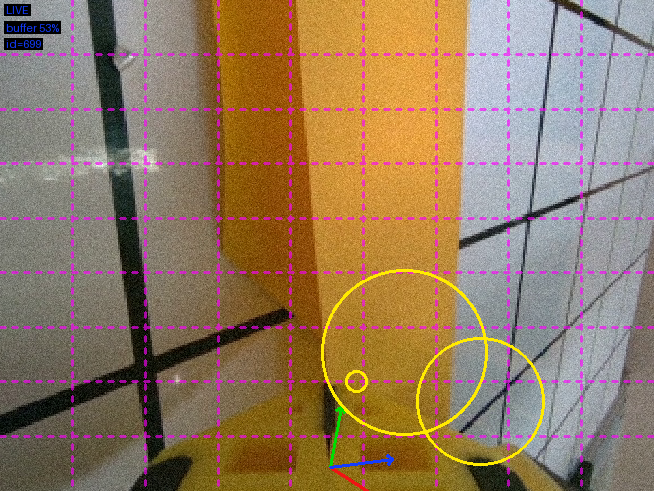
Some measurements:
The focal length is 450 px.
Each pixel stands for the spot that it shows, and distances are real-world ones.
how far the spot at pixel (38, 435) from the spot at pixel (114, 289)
About 2.8 centimetres
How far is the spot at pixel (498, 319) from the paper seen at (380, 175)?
About 14.9 centimetres
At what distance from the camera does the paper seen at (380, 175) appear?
About 10.7 centimetres
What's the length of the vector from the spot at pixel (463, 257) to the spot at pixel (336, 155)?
About 10.5 centimetres
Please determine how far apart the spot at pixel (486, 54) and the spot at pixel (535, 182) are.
About 8.6 centimetres
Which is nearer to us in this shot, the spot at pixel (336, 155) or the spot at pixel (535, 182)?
The spot at pixel (336, 155)
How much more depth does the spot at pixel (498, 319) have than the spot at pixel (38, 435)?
About 14.7 centimetres
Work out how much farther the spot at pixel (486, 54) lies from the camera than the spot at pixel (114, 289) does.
About 8.1 centimetres
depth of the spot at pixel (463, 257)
About 18.3 centimetres
